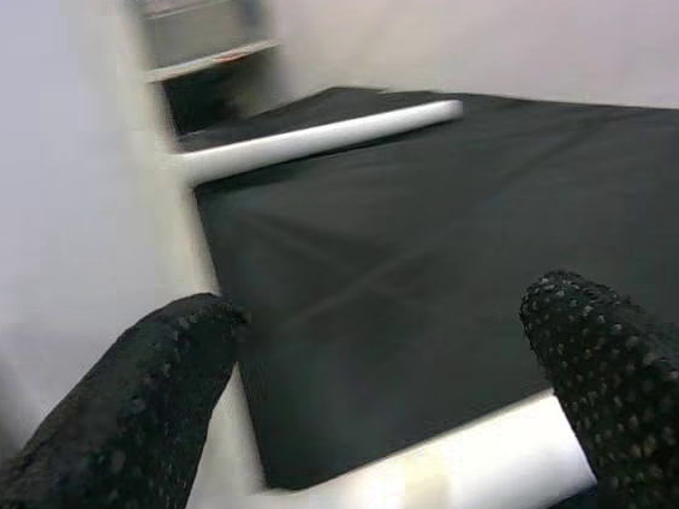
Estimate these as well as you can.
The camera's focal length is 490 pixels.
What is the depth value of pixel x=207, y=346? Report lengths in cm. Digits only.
8.3
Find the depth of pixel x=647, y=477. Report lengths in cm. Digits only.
6.5
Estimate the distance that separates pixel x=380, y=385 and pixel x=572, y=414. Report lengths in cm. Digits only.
18.3
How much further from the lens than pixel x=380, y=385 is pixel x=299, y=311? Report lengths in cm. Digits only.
7.9
